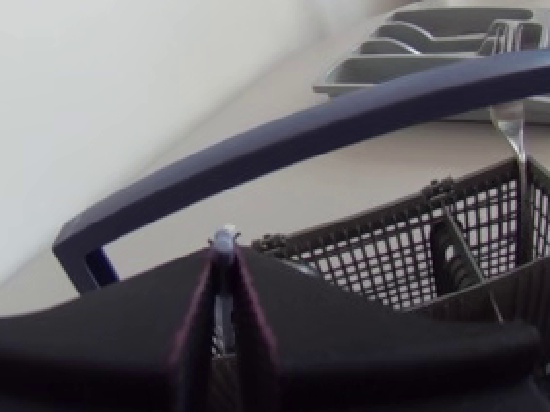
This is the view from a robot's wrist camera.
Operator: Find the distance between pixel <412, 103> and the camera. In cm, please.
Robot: Approximately 11.6cm
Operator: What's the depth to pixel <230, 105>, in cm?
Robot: Approximately 77.8cm
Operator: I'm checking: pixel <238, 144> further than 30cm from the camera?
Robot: No
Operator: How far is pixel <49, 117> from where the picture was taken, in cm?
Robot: Approximately 57.2cm
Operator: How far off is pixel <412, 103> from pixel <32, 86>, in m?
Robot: Approximately 0.590m
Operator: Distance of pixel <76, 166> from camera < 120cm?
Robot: Yes
